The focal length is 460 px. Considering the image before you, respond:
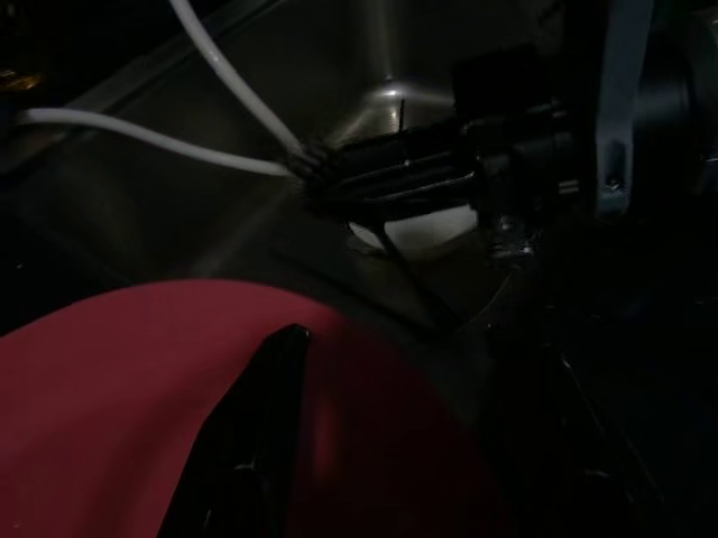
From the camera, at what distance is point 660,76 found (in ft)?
0.42

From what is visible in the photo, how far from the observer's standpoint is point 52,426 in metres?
0.12

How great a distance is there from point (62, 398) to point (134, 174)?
0.29 meters

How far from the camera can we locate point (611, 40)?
11.2 centimetres

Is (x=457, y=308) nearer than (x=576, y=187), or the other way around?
(x=576, y=187)

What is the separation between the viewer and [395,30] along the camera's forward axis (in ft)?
1.82

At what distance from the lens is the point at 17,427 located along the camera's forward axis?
0.12 meters

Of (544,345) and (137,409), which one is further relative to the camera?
(137,409)

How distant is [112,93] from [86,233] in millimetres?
113

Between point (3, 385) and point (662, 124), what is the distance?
19.7 centimetres

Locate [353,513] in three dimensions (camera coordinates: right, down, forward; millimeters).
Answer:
(-2, 57, 105)

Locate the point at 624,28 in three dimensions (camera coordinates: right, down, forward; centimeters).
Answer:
(6.4, -5.8, 11.0)

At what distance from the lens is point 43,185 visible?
12.79 inches

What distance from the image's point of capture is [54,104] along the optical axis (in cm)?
33.5

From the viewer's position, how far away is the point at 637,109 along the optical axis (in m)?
0.13

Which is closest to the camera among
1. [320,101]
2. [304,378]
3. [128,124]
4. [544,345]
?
[544,345]

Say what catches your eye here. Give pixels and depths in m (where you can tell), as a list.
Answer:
- thin dark utensil (411,275)
- red plate (111,380): 0.134 m
